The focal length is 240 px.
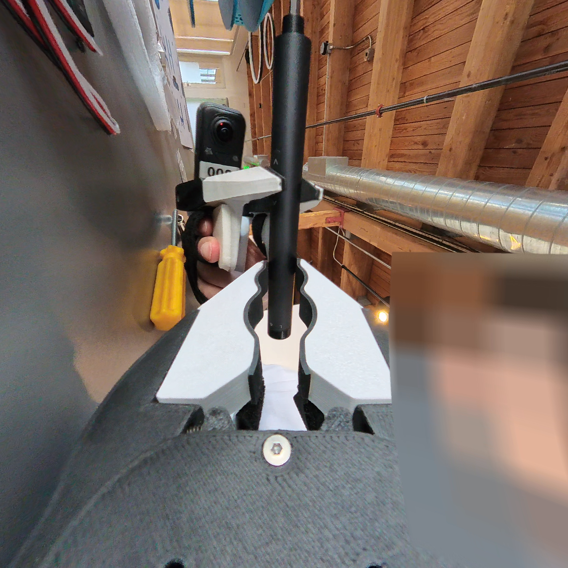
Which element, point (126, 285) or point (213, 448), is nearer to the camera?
point (213, 448)

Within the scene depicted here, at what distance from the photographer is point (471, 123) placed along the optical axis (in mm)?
1853

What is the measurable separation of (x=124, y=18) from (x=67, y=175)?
14.0 cm

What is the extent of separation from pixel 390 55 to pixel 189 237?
11.773 ft

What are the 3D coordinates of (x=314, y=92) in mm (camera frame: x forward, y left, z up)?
(4599, -585, 3691)

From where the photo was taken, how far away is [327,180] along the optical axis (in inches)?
128.61

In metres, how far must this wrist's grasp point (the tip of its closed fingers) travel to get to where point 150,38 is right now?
0.254

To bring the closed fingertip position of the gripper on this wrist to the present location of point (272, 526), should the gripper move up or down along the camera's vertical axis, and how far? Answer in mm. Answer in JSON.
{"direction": "down", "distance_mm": 56}

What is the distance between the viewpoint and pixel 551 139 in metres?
1.382

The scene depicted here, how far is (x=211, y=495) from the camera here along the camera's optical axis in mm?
44

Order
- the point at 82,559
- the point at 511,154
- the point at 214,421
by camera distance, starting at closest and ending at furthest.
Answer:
the point at 82,559
the point at 214,421
the point at 511,154

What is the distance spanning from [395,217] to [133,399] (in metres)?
3.095

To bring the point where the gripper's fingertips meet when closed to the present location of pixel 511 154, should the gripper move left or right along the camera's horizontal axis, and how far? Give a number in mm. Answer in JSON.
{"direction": "right", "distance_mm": 1729}

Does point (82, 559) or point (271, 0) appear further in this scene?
point (271, 0)

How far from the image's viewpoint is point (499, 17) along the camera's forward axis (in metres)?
1.564

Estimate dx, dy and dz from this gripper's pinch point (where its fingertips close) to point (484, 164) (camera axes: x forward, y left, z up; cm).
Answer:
(185.3, -169.0, 99.5)

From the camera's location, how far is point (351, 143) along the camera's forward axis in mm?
3785

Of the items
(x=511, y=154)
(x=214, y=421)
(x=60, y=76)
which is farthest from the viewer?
(x=511, y=154)

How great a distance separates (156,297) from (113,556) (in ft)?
0.405

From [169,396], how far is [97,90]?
14.6cm

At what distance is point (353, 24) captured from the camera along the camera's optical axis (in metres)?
3.314

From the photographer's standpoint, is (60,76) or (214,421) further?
(60,76)

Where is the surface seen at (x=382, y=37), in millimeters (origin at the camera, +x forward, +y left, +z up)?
(2470, -1026, 2553)

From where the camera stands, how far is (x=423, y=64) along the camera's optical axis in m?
2.393

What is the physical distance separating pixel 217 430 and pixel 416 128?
3389 millimetres

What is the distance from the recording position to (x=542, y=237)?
3.869 feet

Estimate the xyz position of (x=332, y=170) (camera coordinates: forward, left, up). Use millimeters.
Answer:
(3219, -653, 1537)
